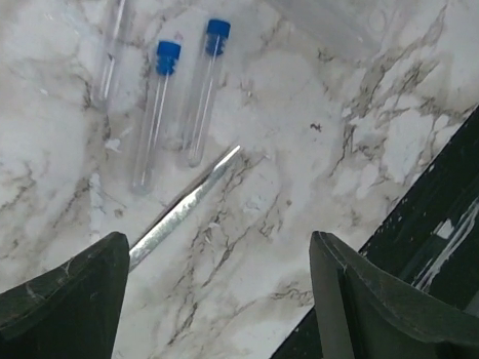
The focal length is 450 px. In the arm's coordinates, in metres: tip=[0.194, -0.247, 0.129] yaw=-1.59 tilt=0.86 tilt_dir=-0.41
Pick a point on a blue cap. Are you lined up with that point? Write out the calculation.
Blue cap: at (167, 47)
Going straight down, the gripper lands at: (145, 201)
Error right in the picture: about 0.010 m
Error up in the picture: about 0.084 m
Picture right, in the arm's axes = (cos(yaw), sin(yaw)) = (cos(-1.59), sin(-1.59)) = (-0.019, -1.000)
Picture up, in the arm's axes = (-sin(yaw), cos(yaw)) = (1.000, -0.019)
Move = error right * picture right + error up * picture up = 0.010 * (-0.019, -1.000) + 0.084 * (1.000, -0.019) = (0.084, -0.012) m
Target = tip + move = (0.194, -0.247) + (0.084, -0.012) = (0.278, -0.259) m
Length of the move = sqrt(0.084^2 + (-0.012)^2) = 0.085 m
Lined up (within 0.02 m)? 0.085 >= 0.02, so no
